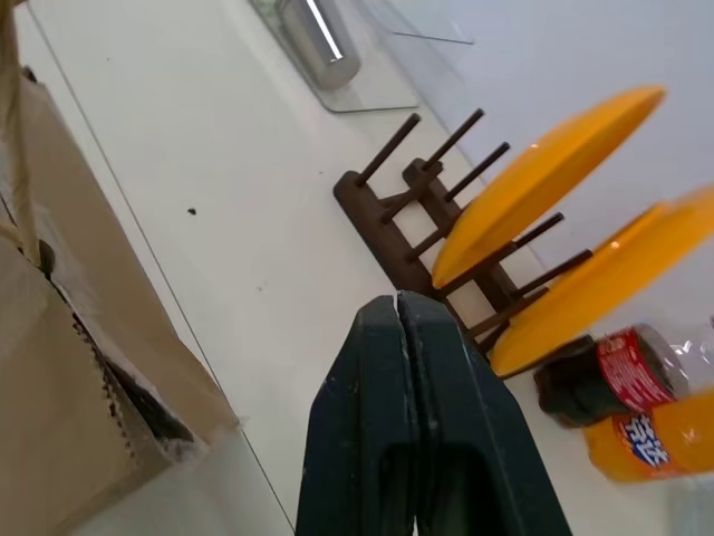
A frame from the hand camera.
Could you check if point (700,409) is closer to the camera than 500 millimetres?
a. Yes b. No
a.

Which one's further back, point (679,247) or point (264,297)?
a. point (679,247) b. point (264,297)
b.

Does point (456,118) or point (337,163) sit farther from the camera?
a. point (456,118) b. point (337,163)
a.

Point (590,124) and point (391,191): which of them is farther from the lens?
a. point (391,191) b. point (590,124)
a.

How distant is point (679,247) from point (391,191)?
a. 136 millimetres b. 772 millimetres c. 432 millimetres d. 242 millimetres
d.

Point (456,118) to point (264,297), how far?
a. 366 millimetres b. 147 millimetres c. 232 millimetres
a.

